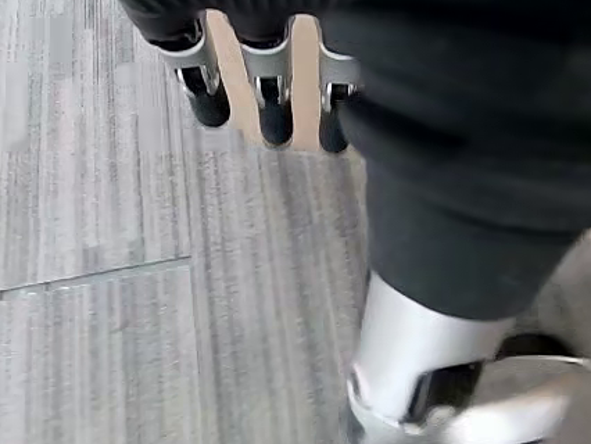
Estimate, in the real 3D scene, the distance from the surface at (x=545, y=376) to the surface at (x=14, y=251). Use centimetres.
I get 76.2cm.

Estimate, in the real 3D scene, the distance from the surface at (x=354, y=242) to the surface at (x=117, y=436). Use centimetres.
I get 42.1cm.

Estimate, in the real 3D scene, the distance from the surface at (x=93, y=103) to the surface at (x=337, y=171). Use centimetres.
I get 44.9cm.

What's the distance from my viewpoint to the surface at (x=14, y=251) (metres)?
Roughly 0.706m from the viewpoint.

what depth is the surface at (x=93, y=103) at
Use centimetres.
76.5cm, roughly.

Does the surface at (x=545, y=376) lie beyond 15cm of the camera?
yes

